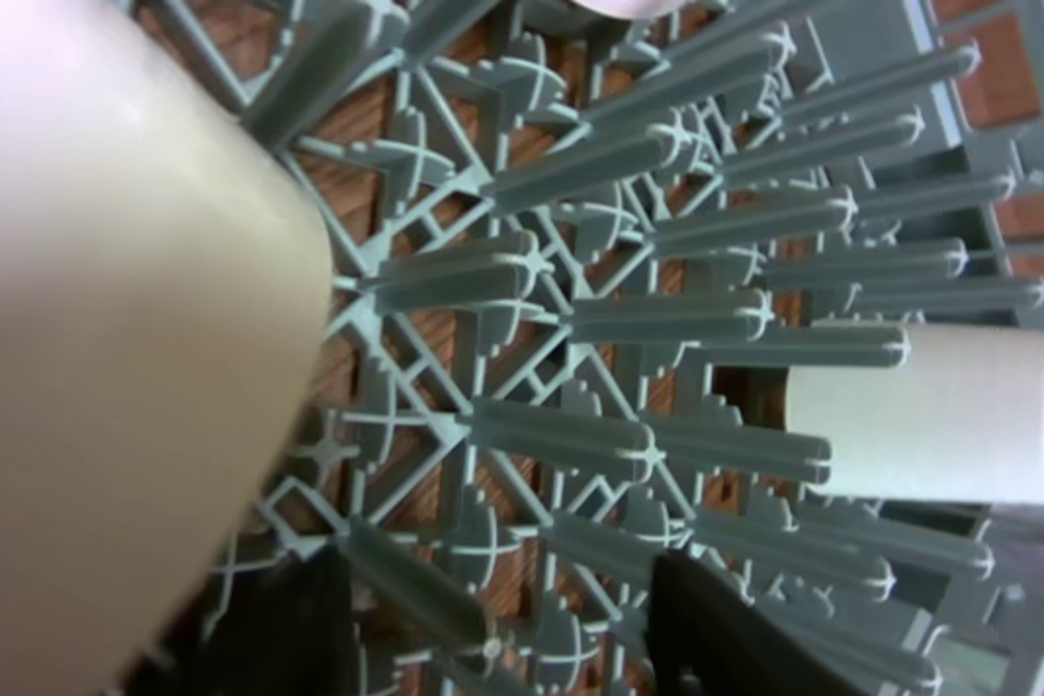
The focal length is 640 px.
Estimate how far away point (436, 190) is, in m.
0.199
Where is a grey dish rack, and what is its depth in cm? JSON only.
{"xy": [622, 311], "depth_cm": 20.4}
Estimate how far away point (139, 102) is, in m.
0.074
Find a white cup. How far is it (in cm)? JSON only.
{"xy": [937, 423], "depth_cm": 21.9}
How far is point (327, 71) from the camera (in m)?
0.124
